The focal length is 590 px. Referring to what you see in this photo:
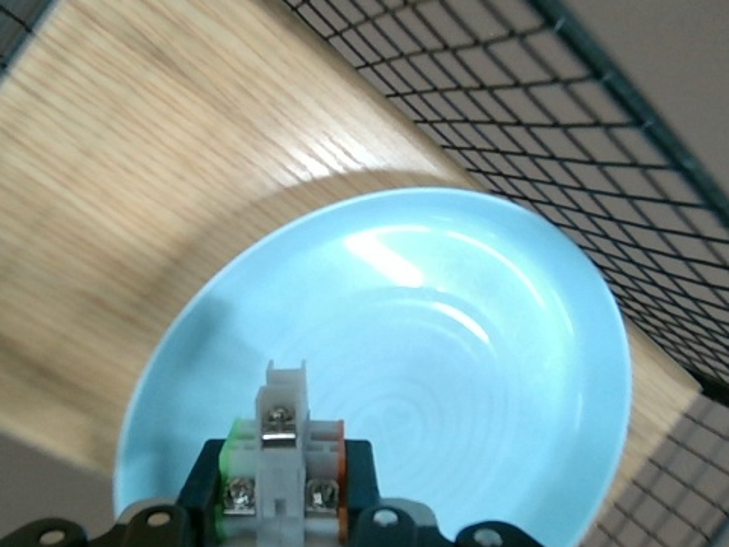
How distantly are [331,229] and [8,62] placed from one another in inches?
3.93

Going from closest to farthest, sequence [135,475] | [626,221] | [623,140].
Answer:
[623,140] → [626,221] → [135,475]

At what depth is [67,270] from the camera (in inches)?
6.50

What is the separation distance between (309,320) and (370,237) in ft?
0.110

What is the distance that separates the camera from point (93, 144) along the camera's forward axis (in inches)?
6.26

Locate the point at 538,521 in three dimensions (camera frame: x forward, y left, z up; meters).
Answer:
(0.242, -0.070, -0.100)

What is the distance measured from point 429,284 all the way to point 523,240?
3.4 cm

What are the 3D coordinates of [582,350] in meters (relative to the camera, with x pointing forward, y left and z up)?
(0.225, -0.081, -0.029)

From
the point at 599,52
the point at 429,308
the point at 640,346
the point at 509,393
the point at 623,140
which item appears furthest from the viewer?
the point at 640,346

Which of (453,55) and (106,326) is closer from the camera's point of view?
(453,55)

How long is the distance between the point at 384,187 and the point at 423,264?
29 millimetres

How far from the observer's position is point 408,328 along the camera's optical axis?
0.205 m

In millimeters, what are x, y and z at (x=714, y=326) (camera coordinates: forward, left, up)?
(191, -109, -17)

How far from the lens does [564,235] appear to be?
19.7 cm

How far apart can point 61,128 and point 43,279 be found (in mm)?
44

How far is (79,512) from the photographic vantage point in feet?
1.135

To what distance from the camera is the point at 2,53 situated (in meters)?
0.147

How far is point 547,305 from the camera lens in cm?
21.6

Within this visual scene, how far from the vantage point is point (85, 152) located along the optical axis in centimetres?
15.9

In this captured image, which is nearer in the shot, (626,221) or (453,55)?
(453,55)

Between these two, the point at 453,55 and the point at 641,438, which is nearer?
the point at 453,55

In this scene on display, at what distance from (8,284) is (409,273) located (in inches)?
4.86

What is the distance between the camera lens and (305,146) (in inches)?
7.07
